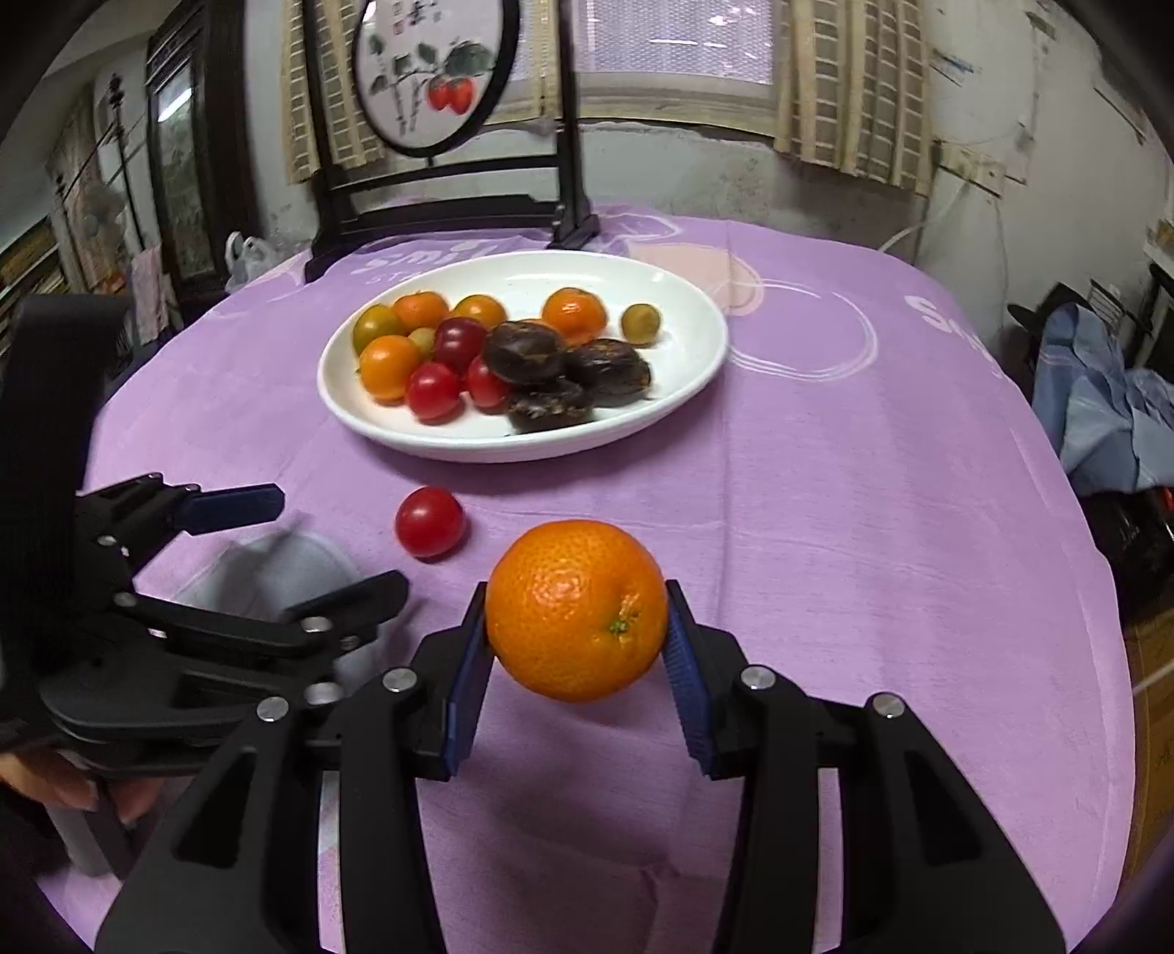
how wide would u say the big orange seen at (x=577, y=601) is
The big orange seen at (x=577, y=601) has a width of 0.042 m.
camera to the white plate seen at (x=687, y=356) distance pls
The estimated depth of the white plate seen at (x=687, y=356) from the camera is 0.262 m.
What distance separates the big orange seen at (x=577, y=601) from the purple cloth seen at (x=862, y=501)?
Straight-line distance, the big orange seen at (x=577, y=601) to the purple cloth seen at (x=862, y=501): 0.165 m.
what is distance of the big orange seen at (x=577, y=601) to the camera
The depth of the big orange seen at (x=577, y=601) is 0.092 m.
